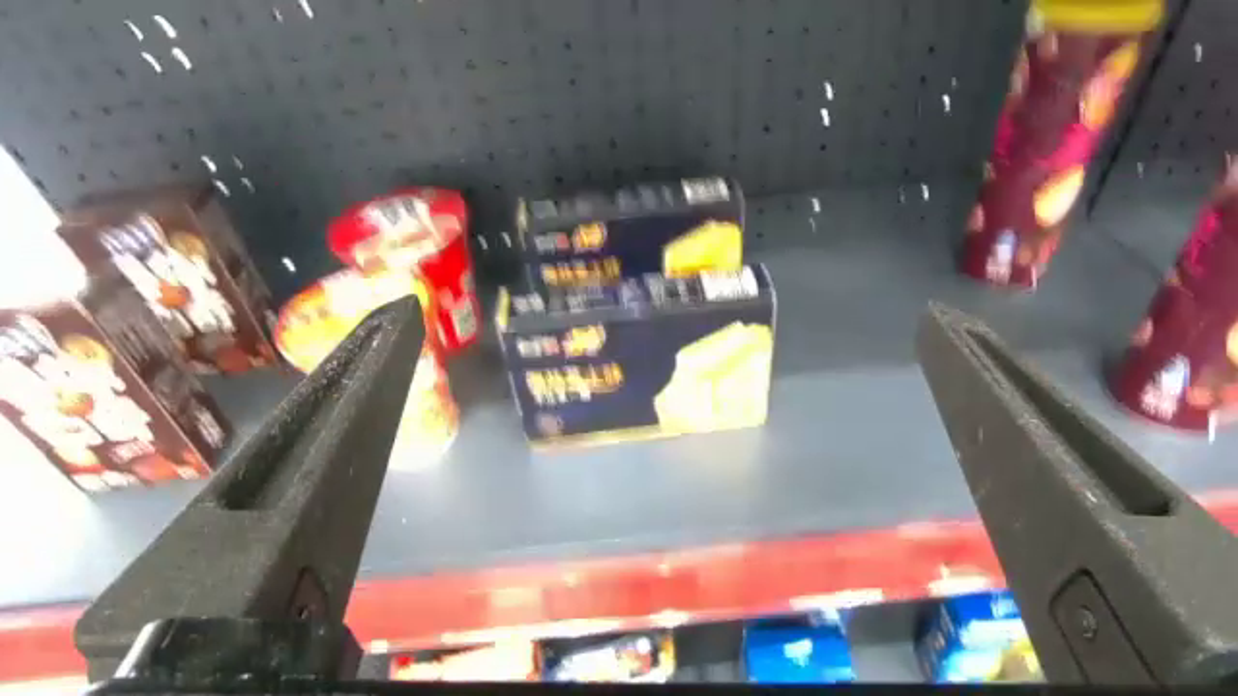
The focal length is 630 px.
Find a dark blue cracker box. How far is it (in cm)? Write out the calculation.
Pixel: (639, 356)
Endpoints: (508, 370), (772, 344)
Span in the image = sqrt((772 - 508)^2 + (370 - 344)^2) = 265 px
True span: about 15.4 cm
Depth = focal length * true span / span in the image = 630 * 15.4 / 265 = 36.6 cm
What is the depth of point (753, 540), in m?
0.35
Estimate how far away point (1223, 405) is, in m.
0.38
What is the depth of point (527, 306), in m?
0.35
